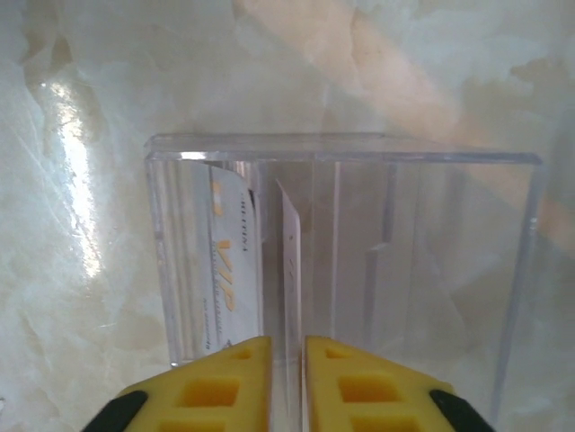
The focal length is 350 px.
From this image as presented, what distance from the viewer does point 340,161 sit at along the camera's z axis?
142mm

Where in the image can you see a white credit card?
[289,261]

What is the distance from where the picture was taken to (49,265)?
0.518 ft

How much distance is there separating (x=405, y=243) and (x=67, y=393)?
0.596 ft

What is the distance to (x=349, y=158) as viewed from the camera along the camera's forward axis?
0.14 metres

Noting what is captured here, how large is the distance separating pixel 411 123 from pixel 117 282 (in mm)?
145

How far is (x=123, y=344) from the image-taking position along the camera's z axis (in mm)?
169

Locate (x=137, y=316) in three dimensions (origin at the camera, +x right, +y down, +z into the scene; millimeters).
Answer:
(-70, 45, 165)

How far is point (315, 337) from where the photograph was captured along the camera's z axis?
0.09m

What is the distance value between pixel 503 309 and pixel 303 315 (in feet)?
0.30

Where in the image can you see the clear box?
[359, 157]

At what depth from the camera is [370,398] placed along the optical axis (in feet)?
0.23

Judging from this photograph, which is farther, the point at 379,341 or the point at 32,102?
the point at 379,341

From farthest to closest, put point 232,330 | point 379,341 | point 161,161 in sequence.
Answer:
1. point 379,341
2. point 161,161
3. point 232,330

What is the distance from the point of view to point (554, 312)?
16.2cm

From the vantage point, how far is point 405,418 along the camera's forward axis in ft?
0.19

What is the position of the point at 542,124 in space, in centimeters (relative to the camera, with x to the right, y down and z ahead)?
(10.1, -3.8, 13.9)

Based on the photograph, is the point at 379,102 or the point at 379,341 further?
the point at 379,341

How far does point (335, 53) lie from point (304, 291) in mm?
99
